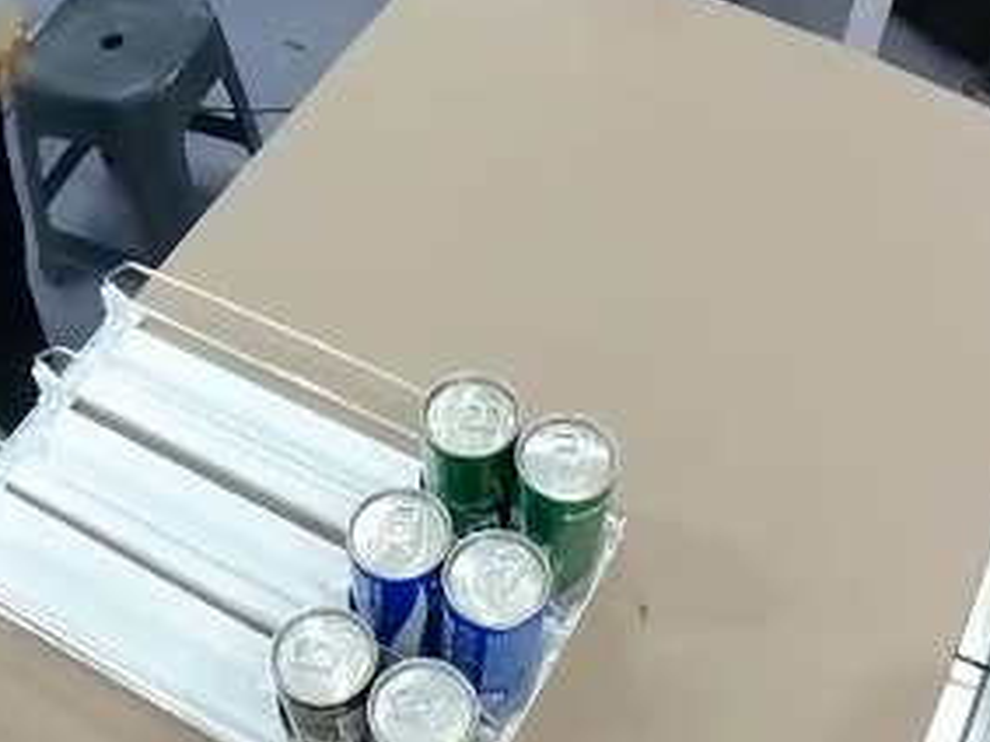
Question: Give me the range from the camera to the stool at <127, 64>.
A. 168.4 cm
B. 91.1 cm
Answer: A. 168.4 cm

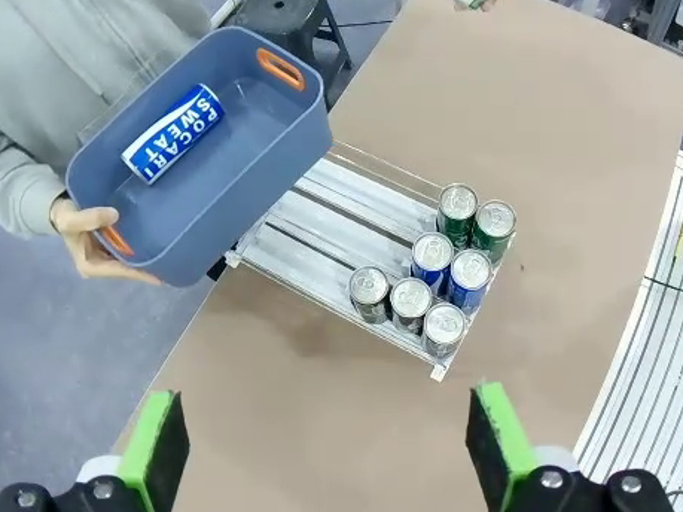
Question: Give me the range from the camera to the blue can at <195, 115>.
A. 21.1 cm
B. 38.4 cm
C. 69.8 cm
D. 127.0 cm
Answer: C. 69.8 cm

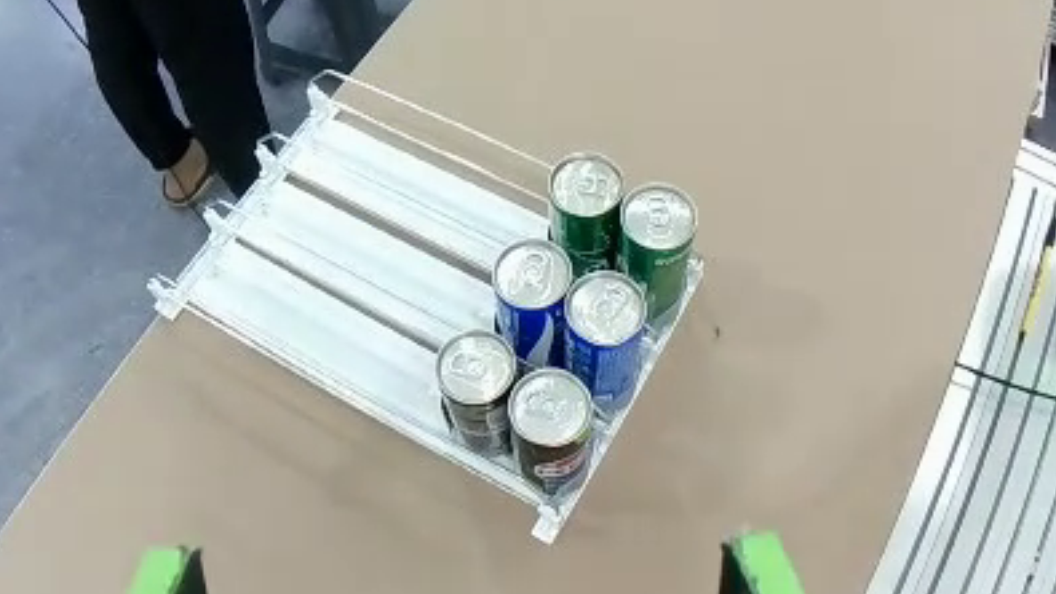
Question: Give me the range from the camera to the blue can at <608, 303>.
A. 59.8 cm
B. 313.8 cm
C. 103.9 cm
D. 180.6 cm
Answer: A. 59.8 cm

